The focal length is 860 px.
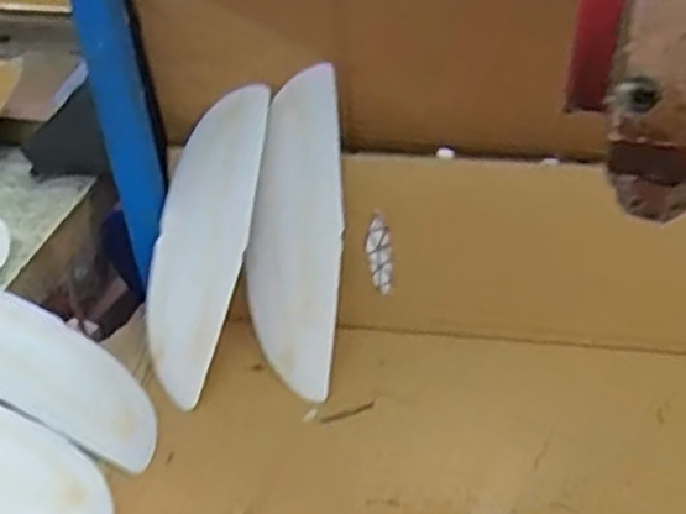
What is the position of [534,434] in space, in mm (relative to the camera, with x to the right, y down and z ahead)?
(122, 113, 556)

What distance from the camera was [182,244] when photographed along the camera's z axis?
0.606m

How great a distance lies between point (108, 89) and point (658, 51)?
0.420 meters

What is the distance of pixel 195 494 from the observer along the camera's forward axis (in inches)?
20.69

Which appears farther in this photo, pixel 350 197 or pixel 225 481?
pixel 350 197

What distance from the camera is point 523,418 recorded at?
22.34 inches

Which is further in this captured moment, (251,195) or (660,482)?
(251,195)

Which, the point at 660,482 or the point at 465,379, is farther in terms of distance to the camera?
the point at 465,379

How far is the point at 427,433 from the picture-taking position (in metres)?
0.558

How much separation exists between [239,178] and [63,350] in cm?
16.7

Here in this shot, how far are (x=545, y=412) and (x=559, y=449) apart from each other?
33 millimetres

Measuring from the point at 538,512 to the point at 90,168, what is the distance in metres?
0.462

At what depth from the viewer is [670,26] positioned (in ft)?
0.706

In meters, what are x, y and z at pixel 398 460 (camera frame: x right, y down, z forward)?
(0.034, 0.126, 0.540)

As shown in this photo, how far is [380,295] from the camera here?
624 millimetres

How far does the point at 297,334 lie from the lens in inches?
23.34

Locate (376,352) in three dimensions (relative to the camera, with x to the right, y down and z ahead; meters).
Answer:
(0.024, 0.068, 0.617)

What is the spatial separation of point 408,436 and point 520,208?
17.9 centimetres

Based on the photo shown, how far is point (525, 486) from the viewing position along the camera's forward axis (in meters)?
0.520

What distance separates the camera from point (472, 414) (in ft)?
1.876

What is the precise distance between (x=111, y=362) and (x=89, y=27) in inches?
8.78
